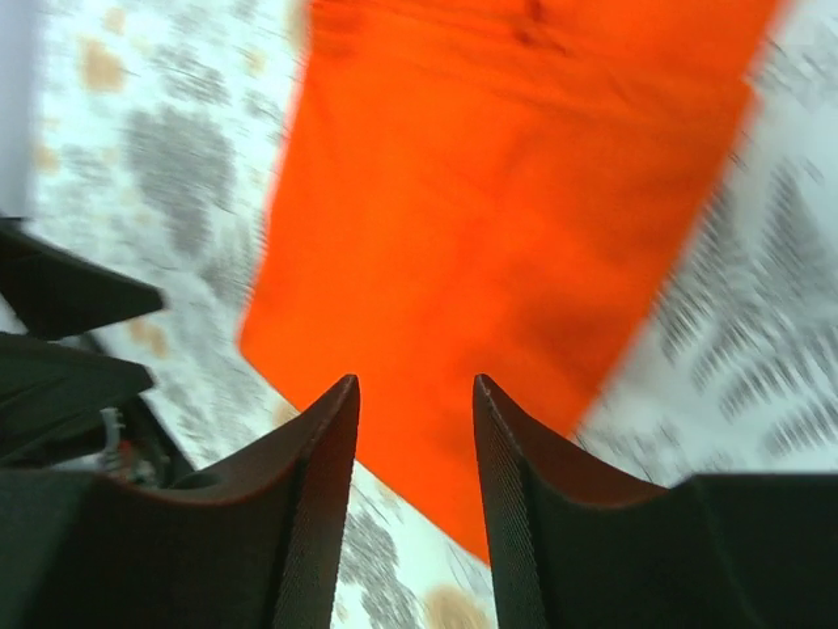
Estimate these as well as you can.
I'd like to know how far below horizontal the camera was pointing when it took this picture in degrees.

52

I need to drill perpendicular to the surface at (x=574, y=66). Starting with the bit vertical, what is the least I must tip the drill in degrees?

8

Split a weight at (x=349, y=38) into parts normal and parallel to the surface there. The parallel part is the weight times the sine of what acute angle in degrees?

17

